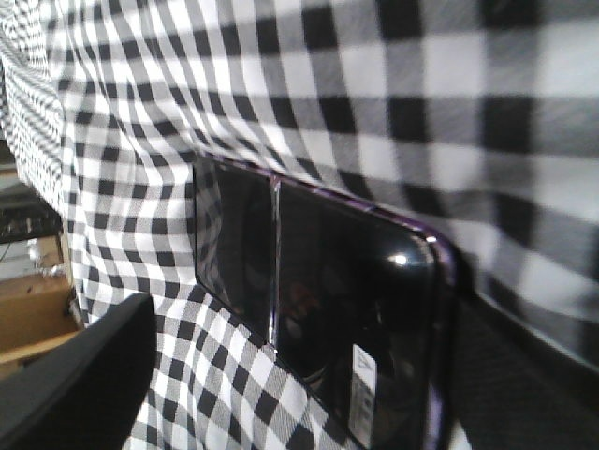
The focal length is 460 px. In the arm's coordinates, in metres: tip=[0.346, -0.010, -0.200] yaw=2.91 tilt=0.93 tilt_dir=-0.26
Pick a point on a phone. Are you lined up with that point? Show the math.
Phone: pixel (347, 309)
Where the gripper would land, going straight down: (362, 302)
Gap right in the picture ≈ -0.006 m
Gap up in the picture ≈ -0.005 m
Picture right, in the arm's axes = (cos(yaw), sin(yaw)) = (cos(2.91), sin(2.91)) = (-0.973, 0.230)
Picture up, in the arm's axes = (-sin(yaw), cos(yaw)) = (-0.230, -0.973)
Move = gap right × picture right + gap up × picture up = -0.006 × (-0.973, 0.230) + (-0.005) × (-0.230, -0.973) = (0.007, 0.003) m
New position = tip + move = (0.346, -0.010) + (0.007, 0.003) = (0.353, -0.007) m
Length of the move = √(0.007² + 0.003²) = 0.008 m
Lined up (within 0.02 m)? 0.008 < 0.02, so yes
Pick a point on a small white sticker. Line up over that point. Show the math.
Small white sticker: pixel (362, 374)
Where the gripper would land, going straight down: (362, 302)
Gap right in the picture ≈ 0.003 m
Gap up in the picture ≈ -0.023 m
Picture right, in the arm's axes = (cos(yaw), sin(yaw)) = (cos(2.91), sin(2.91)) = (-0.973, 0.230)
Picture up, in the arm's axes = (-sin(yaw), cos(yaw)) = (-0.230, -0.973)
Move = gap right × picture right + gap up × picture up = 0.003 × (-0.973, 0.230) + (-0.023) × (-0.230, -0.973) = (0.002, 0.023) m
New position = tip + move = (0.346, -0.010) + (0.002, 0.023) = (0.348, 0.013) m
Length of the move = √(0.002² + 0.023²) = 0.023 m
Lined up to begin with (within 0.02 m)? 0.023 ≥ 0.02, so no
